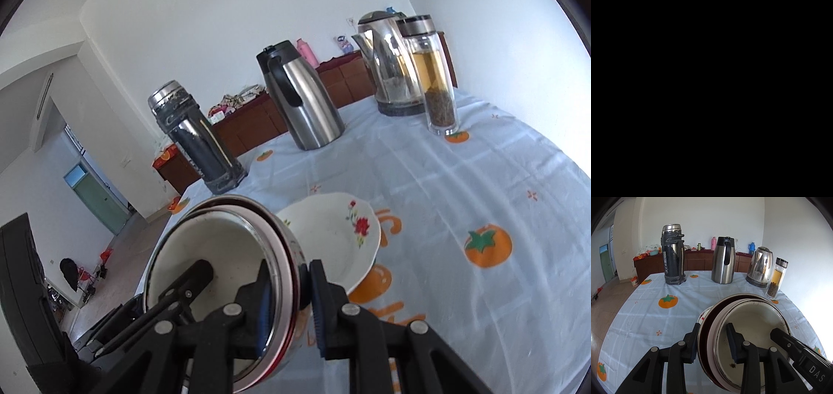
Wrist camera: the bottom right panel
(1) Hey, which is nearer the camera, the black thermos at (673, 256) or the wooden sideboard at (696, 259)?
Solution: the black thermos
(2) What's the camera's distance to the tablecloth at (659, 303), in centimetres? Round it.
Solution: 35 cm
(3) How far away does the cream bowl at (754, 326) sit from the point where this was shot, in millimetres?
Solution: 122 mm
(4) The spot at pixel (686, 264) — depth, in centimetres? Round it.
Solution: 203 cm
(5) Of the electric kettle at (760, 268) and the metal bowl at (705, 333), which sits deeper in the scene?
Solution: the electric kettle
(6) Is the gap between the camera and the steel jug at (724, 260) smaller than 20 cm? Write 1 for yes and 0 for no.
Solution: 0
